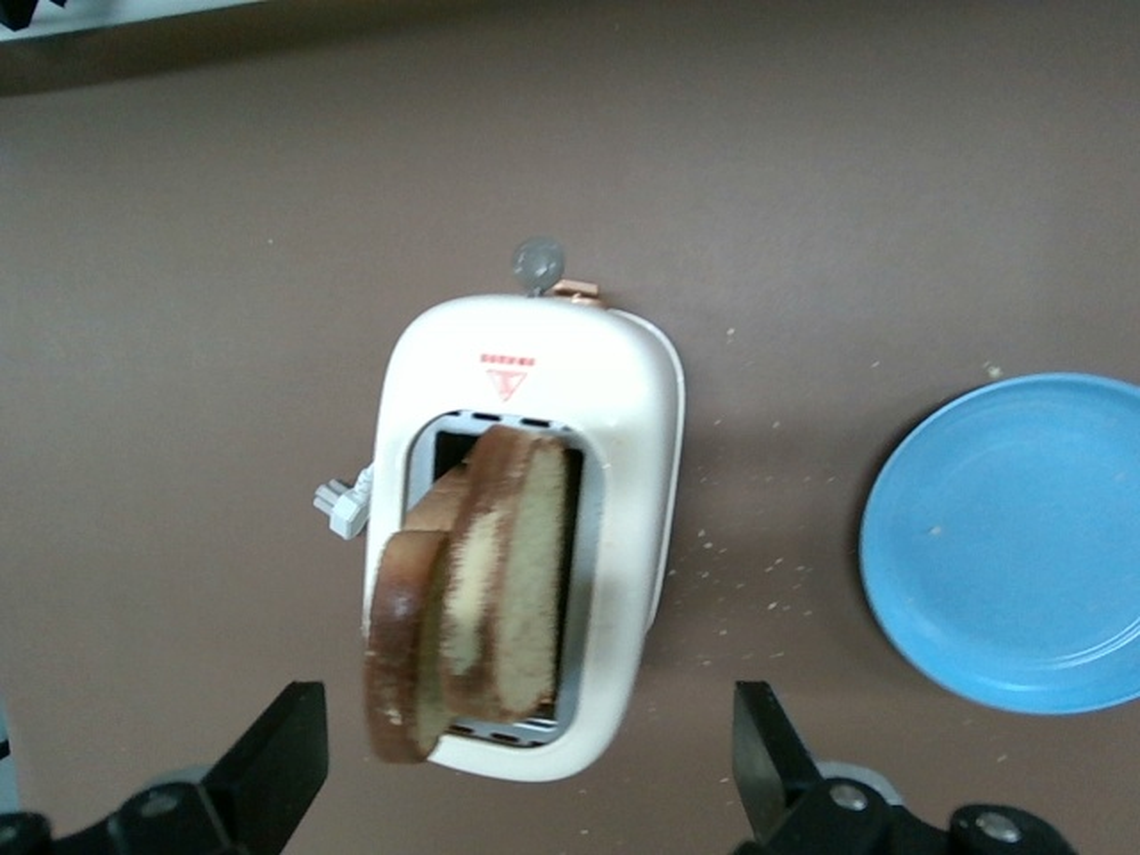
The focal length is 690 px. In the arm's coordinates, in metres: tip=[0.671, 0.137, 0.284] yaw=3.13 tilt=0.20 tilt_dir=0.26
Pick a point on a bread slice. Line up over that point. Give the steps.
Bread slice: at (504, 569)
Spot straight below the gripper: (610, 539)
Gap right in the picture ≈ -0.023 m
Gap up in the picture ≈ 0.012 m, ignoring height (the point only appears below the landing spot because of the viewpoint)
Picture right, in the arm's axes = (cos(yaw), sin(yaw)) = (cos(3.13), sin(3.13)) = (-1.000, 0.012)
Picture up, in the arm's axes = (-sin(yaw), cos(yaw)) = (-0.012, -1.000)
Move = gap right * picture right + gap up * picture up = -0.023 * (-1.000, 0.012) + 0.012 * (-0.012, -1.000) = (0.023, -0.012) m
Target = tip + move = (0.671, 0.137) + (0.023, -0.012) = (0.694, 0.125) m
Length of the move = sqrt(0.023^2 + (-0.012)^2) = 0.026 m
Already lined up (within 0.02 m)? 0.026 >= 0.02, so no
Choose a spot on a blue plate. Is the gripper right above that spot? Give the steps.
Blue plate: at (1000, 547)
Spot straight below the gripper: (610, 539)
Gap right in the picture ≈ 0.213 m
Gap up in the picture ≈ -0.045 m
Picture right, in the arm's axes = (cos(yaw), sin(yaw)) = (cos(3.13), sin(3.13)) = (-1.000, 0.012)
Picture up, in the arm's axes = (-sin(yaw), cos(yaw)) = (-0.012, -1.000)
Move = gap right * picture right + gap up * picture up = 0.213 * (-1.000, 0.012) + (-0.045) * (-0.012, -1.000) = (-0.212, 0.048) m
Target = tip + move = (0.671, 0.137) + (-0.212, 0.048) = (0.459, 0.185) m
Length of the move = sqrt((-0.212)^2 + 0.048^2) = 0.217 m
Lined up (within 0.02 m)? 0.217 >= 0.02, so no
